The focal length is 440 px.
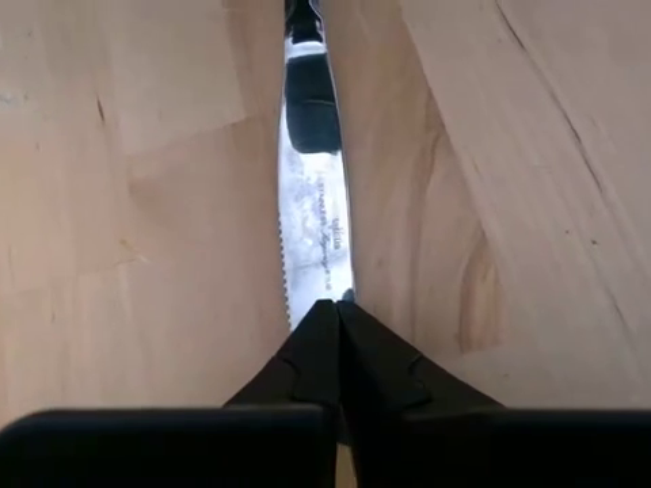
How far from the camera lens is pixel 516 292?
93mm

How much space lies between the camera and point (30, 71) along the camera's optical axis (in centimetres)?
11.5

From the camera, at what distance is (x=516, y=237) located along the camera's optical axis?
9.5 cm

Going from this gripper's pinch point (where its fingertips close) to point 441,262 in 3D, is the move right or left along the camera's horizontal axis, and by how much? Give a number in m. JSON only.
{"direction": "right", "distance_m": 0.022}

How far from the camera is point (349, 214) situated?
0.101 meters

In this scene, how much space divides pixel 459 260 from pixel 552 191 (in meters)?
0.025

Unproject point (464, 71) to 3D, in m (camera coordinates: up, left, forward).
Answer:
(0.040, -0.032, 0.103)

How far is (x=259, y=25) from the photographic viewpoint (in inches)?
4.36

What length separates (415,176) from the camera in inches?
3.95

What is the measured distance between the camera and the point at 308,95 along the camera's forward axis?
10.4 centimetres

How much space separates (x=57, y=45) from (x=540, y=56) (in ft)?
0.406

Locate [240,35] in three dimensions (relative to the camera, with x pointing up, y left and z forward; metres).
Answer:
(0.053, 0.022, 0.111)

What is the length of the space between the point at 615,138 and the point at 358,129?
0.055m

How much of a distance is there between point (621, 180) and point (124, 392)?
0.386 feet

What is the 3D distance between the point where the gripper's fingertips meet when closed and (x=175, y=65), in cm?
7.8

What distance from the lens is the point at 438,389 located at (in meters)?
0.063

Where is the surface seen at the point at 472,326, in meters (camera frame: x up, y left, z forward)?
(-0.017, -0.030, 0.093)

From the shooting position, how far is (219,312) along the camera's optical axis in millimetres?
98

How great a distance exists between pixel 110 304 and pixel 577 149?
0.111m

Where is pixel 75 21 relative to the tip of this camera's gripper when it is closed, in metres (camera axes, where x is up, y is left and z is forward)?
(0.082, 0.072, 0.007)
